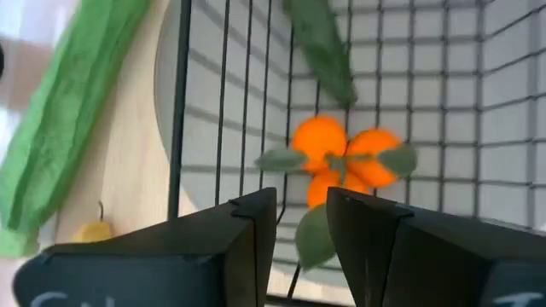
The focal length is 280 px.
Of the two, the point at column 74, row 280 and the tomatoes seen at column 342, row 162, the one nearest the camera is the point at column 74, row 280.
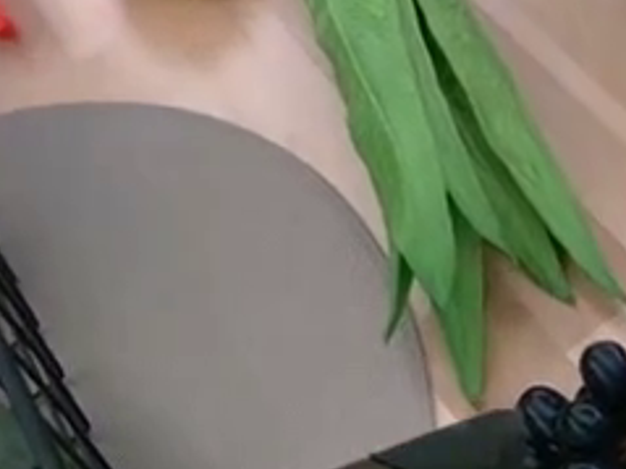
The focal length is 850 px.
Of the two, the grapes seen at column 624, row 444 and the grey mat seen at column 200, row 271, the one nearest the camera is the grapes.
